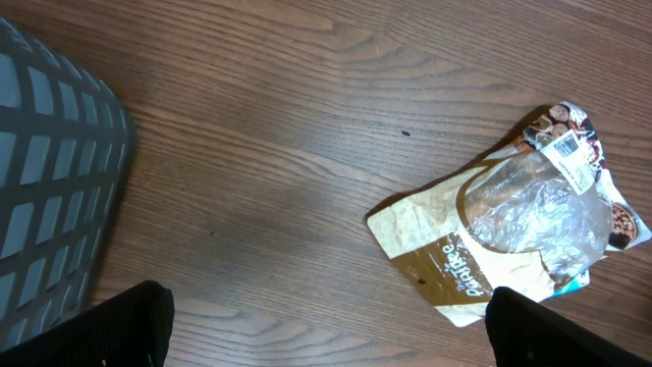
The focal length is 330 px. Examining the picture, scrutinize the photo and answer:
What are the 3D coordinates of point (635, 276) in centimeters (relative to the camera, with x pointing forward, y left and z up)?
(35.8, -33.6, -10.1)

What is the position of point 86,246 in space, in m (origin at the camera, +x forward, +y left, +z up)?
(0.259, 0.191, -0.049)

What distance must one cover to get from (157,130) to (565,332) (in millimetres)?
316

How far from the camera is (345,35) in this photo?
307 millimetres

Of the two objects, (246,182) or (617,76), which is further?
(617,76)

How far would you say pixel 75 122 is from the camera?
19.0 centimetres

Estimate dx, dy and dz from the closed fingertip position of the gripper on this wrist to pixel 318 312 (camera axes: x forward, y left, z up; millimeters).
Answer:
(229, 8, -92)

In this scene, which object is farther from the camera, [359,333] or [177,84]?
[359,333]

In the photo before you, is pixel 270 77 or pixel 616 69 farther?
pixel 616 69

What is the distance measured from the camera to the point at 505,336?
0.086 m

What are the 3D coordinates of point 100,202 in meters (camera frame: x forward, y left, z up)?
(0.259, 0.179, -0.014)

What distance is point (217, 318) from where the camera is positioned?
0.315m

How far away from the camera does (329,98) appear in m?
0.310

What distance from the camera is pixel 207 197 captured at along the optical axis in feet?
1.002

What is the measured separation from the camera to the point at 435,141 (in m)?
0.324

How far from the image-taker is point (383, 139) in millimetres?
318

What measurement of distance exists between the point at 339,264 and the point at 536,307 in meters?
0.252

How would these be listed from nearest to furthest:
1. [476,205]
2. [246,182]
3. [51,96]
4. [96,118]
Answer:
[51,96], [96,118], [476,205], [246,182]

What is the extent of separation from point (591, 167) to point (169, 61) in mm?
386

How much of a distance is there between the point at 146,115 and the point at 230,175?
0.091 meters

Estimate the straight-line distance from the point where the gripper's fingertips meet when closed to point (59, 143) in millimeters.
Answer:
178

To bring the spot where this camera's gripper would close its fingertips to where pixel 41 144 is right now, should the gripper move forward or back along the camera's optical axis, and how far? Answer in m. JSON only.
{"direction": "forward", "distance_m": 0.069}

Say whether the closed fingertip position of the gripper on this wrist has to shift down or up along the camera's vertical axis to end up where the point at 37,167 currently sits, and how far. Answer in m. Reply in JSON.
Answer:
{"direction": "up", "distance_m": 0.042}

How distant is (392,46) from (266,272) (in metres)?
0.246

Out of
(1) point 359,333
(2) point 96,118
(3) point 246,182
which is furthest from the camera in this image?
(1) point 359,333

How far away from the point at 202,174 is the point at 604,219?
14.19 inches

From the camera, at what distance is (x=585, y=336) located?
0.065 meters
